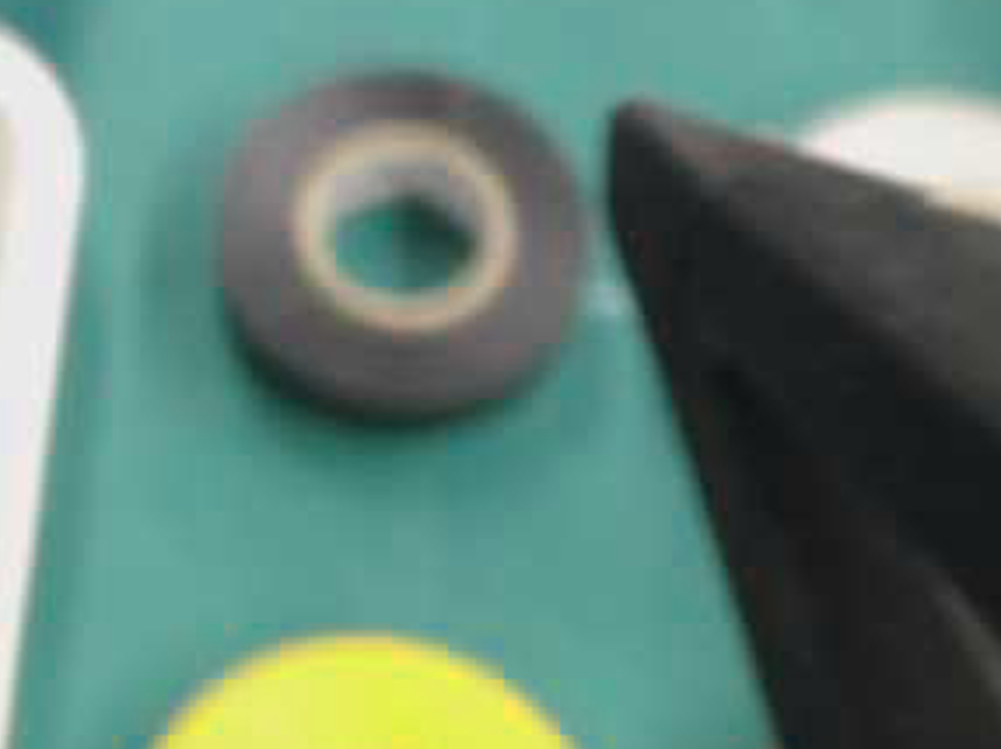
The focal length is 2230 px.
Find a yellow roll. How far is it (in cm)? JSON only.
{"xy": [337, 719], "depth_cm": 35.0}
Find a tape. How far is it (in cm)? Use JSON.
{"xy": [369, 141], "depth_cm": 40.3}
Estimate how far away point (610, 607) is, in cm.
37.8
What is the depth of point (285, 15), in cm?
44.3
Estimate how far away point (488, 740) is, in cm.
34.8
